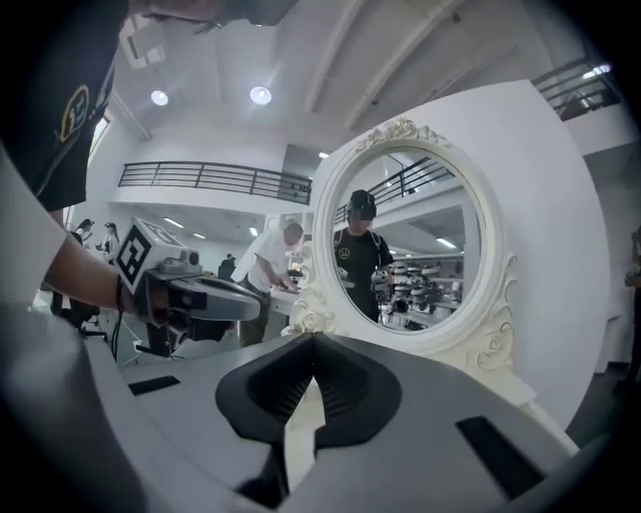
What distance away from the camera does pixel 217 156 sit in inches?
120.34

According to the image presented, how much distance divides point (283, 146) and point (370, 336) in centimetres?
479.0

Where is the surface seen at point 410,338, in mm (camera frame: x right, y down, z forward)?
(242, 216, 338)

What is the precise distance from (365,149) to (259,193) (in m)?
3.64

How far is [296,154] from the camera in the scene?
12.748 ft

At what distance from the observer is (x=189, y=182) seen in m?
2.86

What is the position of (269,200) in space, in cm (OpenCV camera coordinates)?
(-118.5, -135.1, 346.7)

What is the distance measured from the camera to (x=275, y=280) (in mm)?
1480

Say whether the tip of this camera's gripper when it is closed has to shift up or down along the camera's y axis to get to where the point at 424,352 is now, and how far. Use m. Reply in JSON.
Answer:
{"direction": "down", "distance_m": 0.190}

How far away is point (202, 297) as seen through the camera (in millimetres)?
137

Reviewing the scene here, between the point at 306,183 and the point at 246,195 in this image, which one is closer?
the point at 246,195

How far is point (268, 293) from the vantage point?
61.44 inches

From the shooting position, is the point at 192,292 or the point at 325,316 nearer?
the point at 192,292

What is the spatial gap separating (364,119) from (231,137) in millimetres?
3770

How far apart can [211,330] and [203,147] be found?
4976 mm

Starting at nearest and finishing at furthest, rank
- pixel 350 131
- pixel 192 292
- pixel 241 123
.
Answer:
pixel 192 292 → pixel 241 123 → pixel 350 131

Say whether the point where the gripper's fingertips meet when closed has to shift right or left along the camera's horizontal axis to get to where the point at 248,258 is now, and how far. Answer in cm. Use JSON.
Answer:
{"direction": "left", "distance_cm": 66.2}

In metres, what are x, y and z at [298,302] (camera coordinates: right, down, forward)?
(-0.064, 0.146, 0.473)

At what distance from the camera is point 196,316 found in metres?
0.14

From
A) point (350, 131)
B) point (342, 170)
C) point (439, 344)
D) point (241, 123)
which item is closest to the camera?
point (439, 344)

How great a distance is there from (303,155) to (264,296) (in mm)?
4171

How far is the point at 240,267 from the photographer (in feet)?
4.52

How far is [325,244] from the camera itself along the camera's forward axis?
45.1cm

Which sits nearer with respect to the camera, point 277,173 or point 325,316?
point 325,316

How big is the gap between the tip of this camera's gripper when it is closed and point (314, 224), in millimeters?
398

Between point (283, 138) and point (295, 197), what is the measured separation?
6.330ft

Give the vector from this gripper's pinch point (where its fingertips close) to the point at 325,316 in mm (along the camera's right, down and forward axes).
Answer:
(25, 124, 327)
